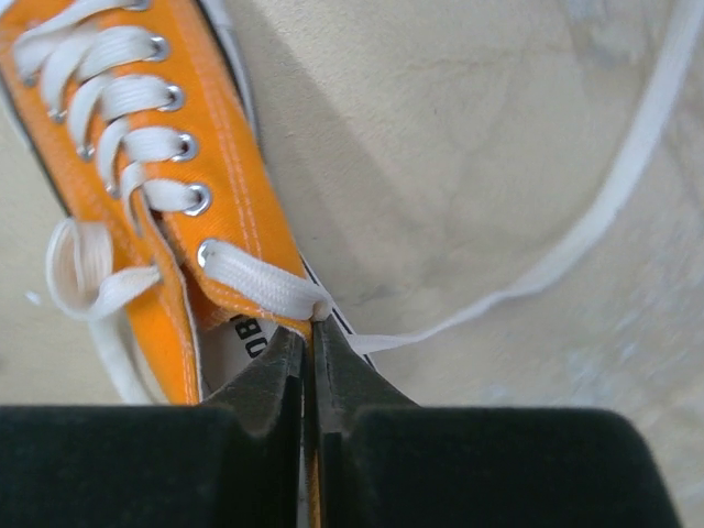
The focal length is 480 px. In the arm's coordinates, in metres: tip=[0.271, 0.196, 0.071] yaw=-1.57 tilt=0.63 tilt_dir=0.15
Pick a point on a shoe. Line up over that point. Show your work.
Shoe: pixel (176, 270)
Spot straight below the gripper: (325, 270)
Error right in the picture ~ -0.036 m
Error up in the picture ~ 0.019 m
Picture right, in the arm's axes = (cos(yaw), sin(yaw)) = (cos(-1.57), sin(-1.57)) = (0.001, -1.000)
Picture up, in the arm's axes = (-sin(yaw), cos(yaw)) = (1.000, 0.001)
Move = error right * picture right + error up * picture up = -0.036 * (0.001, -1.000) + 0.019 * (1.000, 0.001) = (0.019, 0.036) m
New position = tip + move = (0.271, 0.196) + (0.019, 0.036) = (0.290, 0.232) m
Length of the move = sqrt(0.019**2 + 0.036**2) = 0.041 m
Lined up before the move (within 0.02 m)? 0.041 >= 0.02, so no
